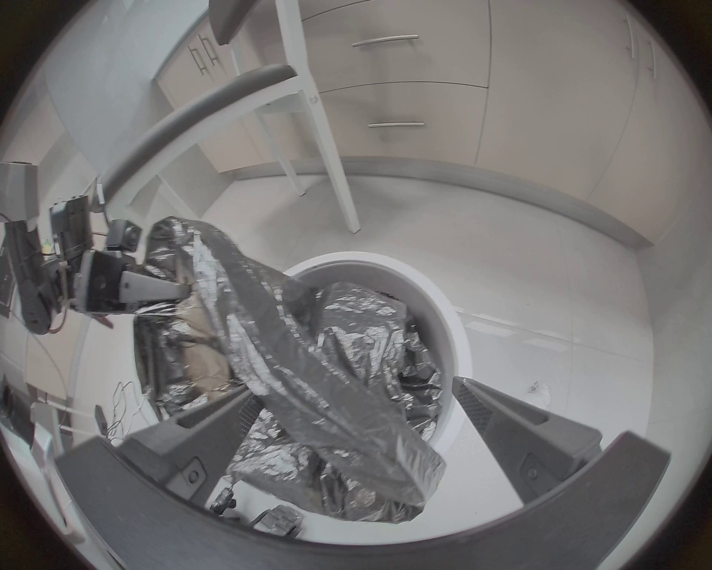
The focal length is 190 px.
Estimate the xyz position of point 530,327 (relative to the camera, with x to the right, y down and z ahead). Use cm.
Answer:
(38.7, 9.4, 33.1)

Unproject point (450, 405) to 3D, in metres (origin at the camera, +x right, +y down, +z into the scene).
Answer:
(0.077, 0.097, 0.130)

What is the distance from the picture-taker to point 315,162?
69.8 centimetres

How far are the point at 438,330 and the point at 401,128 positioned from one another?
21.51 inches

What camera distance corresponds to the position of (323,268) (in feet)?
0.679

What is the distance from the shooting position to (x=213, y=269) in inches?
3.50

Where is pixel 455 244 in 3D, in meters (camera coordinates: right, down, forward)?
(0.262, -0.107, 0.468)

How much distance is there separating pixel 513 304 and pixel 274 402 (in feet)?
1.611

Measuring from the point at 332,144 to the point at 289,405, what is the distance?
0.422 m

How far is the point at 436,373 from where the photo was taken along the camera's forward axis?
0.163 meters

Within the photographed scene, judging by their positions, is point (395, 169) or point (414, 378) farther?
point (395, 169)

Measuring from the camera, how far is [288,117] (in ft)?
1.634

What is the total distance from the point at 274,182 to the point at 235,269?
3.057 feet

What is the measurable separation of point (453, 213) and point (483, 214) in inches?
3.75

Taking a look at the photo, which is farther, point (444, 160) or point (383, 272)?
point (444, 160)

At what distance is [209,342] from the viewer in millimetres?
146

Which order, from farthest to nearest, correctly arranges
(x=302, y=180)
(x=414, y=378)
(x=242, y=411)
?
1. (x=302, y=180)
2. (x=414, y=378)
3. (x=242, y=411)

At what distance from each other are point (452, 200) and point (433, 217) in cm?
11.0

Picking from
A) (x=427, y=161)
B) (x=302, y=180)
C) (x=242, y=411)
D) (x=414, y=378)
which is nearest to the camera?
(x=242, y=411)

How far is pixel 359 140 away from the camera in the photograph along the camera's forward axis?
0.515 metres

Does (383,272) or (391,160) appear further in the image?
(391,160)

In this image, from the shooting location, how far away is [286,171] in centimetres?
62.0

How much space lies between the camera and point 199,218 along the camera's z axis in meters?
0.856
